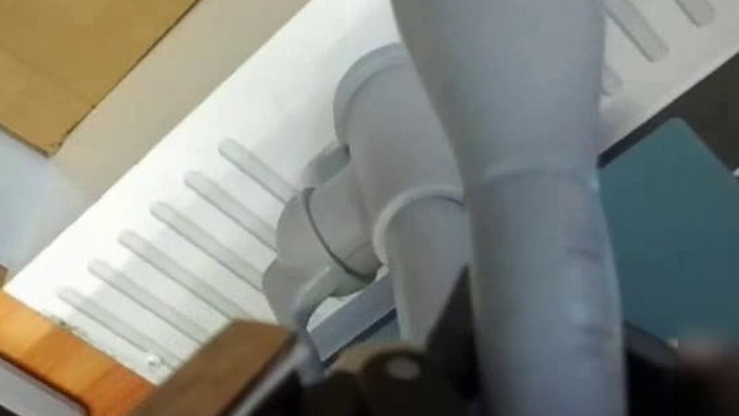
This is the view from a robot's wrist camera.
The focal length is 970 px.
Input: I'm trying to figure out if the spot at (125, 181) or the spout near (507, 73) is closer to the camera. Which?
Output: The spout near (507, 73)
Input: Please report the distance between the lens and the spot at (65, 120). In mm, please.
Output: 450 millimeters
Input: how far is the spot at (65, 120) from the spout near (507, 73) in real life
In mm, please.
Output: 337 millimeters
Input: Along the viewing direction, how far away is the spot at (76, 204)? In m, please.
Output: 0.378 meters
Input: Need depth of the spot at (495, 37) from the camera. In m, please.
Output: 0.158 meters
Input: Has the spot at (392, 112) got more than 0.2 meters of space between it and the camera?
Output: Yes
